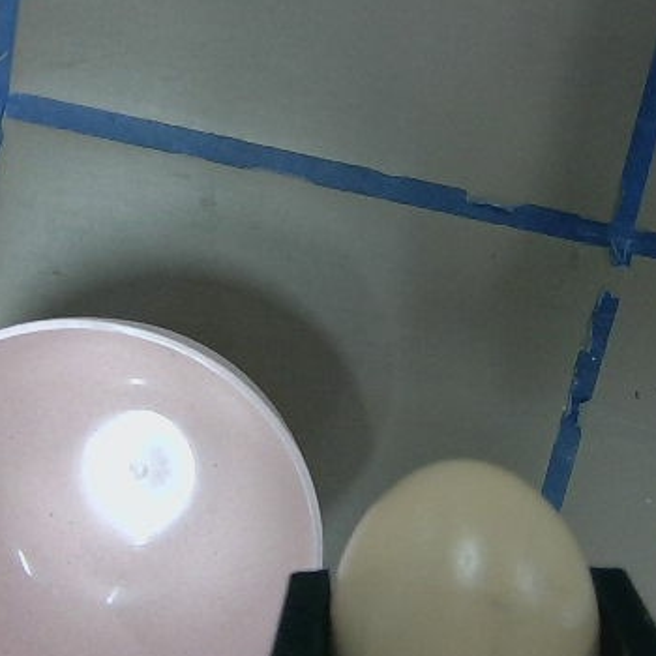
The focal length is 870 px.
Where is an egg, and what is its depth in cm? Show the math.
Location: (463, 595)
Endpoints: (332, 609), (596, 609)
Apparent span = 596 - 332 = 264 px
True span ≈ 4.2 cm
Distance from the camera = focal length * true span / apparent span = 870 * 4.2 / 264 = 13.8 cm
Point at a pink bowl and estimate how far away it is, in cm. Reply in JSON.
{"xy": [85, 514], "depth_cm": 33.9}
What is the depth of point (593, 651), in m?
0.137
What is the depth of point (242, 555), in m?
0.326
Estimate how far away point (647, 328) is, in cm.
34.3
